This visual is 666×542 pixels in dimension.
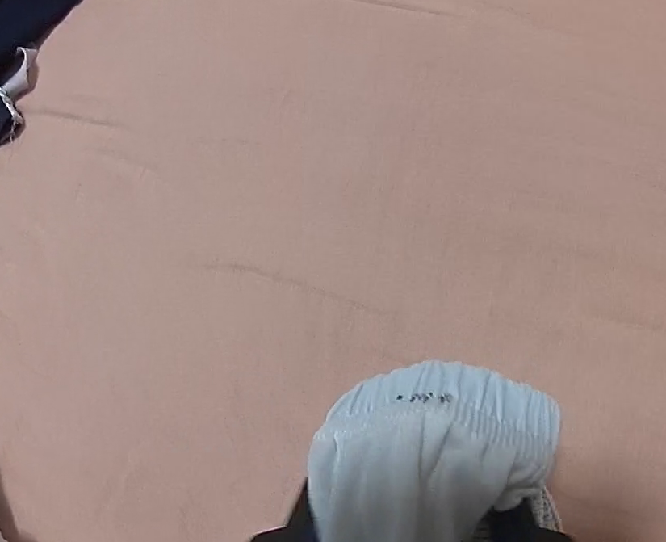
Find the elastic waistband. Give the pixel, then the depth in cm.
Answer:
[441,413], 9.3 cm

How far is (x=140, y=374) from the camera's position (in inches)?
7.26

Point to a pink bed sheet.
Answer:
[458, 163]

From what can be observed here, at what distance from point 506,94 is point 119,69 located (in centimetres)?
21.2

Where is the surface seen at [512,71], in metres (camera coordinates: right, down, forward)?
(0.082, -0.101, 0.219)

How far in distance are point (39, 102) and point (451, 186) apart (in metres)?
0.255

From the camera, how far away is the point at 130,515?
164 millimetres

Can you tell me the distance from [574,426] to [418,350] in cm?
6.3

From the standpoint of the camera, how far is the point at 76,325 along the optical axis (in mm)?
198

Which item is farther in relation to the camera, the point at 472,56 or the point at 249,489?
the point at 472,56

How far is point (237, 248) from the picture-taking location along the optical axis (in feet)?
0.650

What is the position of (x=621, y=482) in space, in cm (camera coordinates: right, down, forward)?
(10.1, 7.3, 14.3)

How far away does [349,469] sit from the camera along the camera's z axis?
0.298ft

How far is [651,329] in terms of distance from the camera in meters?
0.163

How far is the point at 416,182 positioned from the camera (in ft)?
0.653

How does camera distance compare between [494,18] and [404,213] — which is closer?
[404,213]

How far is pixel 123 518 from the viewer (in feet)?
0.538

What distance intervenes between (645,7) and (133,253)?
0.320 meters

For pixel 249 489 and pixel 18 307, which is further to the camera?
pixel 18 307
